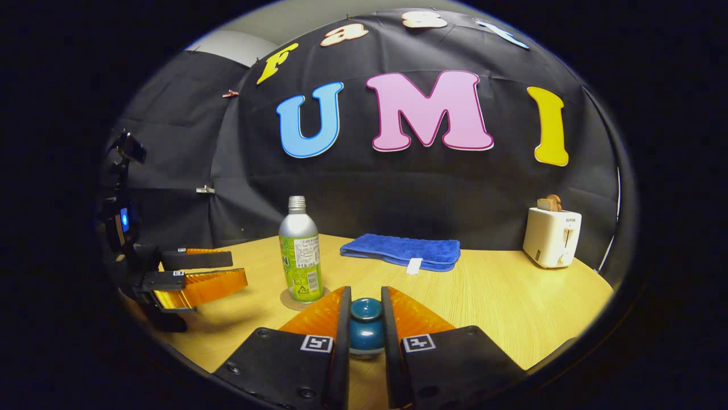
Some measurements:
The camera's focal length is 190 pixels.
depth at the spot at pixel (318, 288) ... 303 millimetres
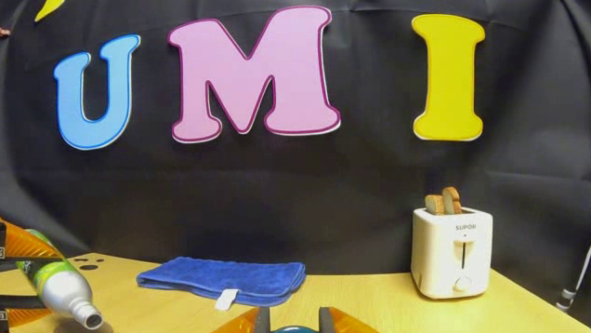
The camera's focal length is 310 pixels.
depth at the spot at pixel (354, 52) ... 600 millimetres
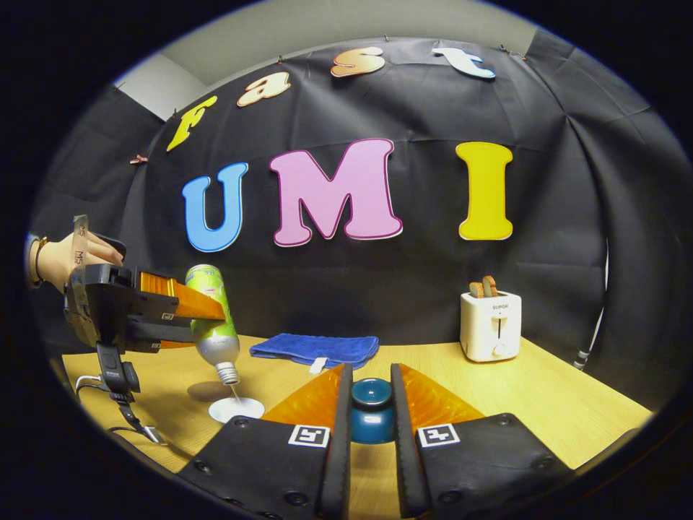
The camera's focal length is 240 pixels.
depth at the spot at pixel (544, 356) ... 347 millimetres
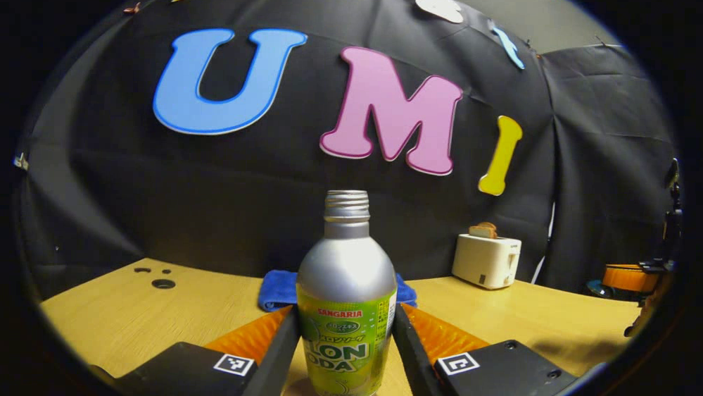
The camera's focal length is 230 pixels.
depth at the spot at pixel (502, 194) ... 613 millimetres
